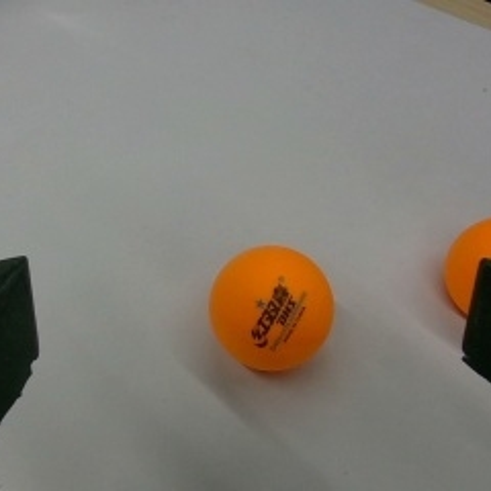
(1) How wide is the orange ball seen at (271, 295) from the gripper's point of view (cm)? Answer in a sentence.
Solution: The real-world width of the orange ball seen at (271, 295) is close to 3.7 centimeters.
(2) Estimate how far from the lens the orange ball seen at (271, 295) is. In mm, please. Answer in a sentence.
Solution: From where the picture was taken, the orange ball seen at (271, 295) is about 126 millimeters away.
